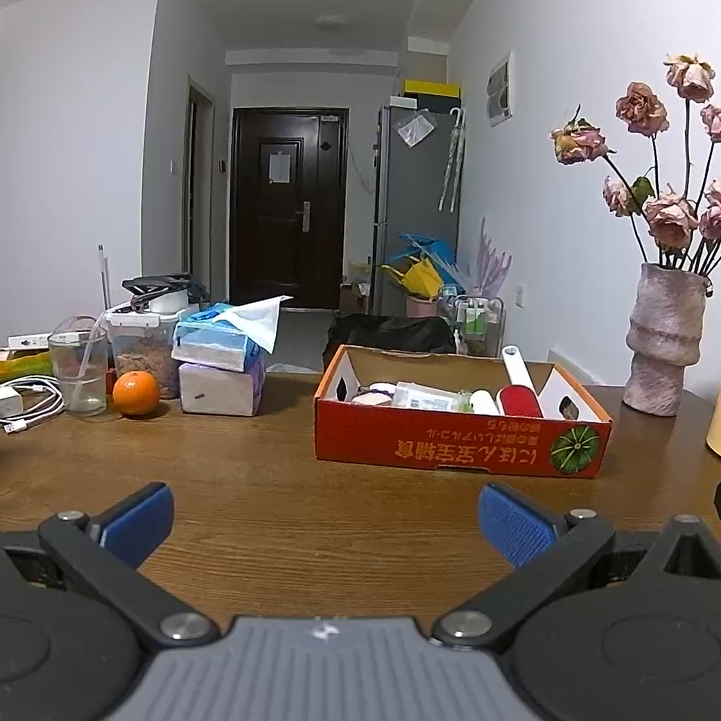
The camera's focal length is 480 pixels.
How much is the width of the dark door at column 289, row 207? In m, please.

1.156 metres

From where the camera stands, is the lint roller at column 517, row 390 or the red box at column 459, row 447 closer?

the red box

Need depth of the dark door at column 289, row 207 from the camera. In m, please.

4.682 metres

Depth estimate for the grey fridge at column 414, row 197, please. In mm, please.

3027 millimetres

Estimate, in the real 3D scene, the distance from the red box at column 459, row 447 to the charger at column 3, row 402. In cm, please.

58.3 centimetres

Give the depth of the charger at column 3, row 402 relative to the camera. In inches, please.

21.5 inches

